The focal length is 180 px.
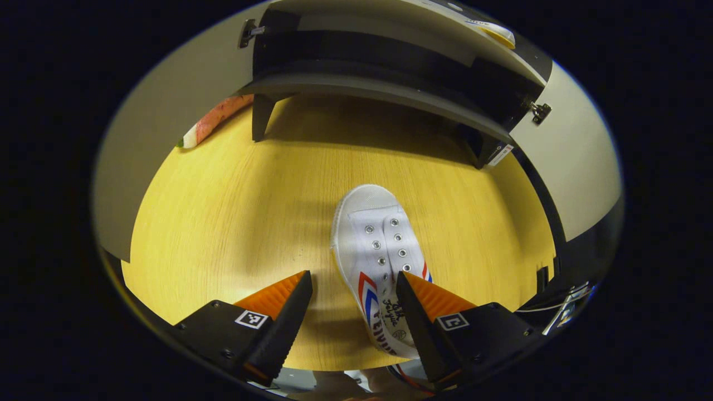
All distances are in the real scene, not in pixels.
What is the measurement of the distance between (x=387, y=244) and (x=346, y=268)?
5.0 centimetres

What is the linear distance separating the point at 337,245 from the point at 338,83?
22.0cm

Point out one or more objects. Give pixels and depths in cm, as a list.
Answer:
- shoe cabinet [390,83]: 21.3 cm
- wooden floor [223,223]: 18.1 cm
- white canvas shoe [376,245]: 17.1 cm

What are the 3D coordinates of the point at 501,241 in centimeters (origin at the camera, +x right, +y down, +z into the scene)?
(26.6, 8.1, 24.2)

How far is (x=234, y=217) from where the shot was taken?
18.9 cm

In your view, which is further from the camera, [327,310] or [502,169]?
[502,169]

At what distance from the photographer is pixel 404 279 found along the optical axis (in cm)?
13.7

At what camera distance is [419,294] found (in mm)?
109

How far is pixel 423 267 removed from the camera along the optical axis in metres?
0.164

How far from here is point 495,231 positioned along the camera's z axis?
0.825 ft

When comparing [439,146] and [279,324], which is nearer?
[279,324]

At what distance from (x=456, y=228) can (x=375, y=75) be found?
0.314 meters

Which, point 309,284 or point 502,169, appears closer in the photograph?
point 309,284

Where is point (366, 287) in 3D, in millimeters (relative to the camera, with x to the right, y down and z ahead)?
(9, 88, 147)

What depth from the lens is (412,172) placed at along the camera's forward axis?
28.2 cm

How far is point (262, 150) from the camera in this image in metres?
0.254

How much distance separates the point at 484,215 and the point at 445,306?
256 mm

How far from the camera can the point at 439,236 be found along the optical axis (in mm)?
226
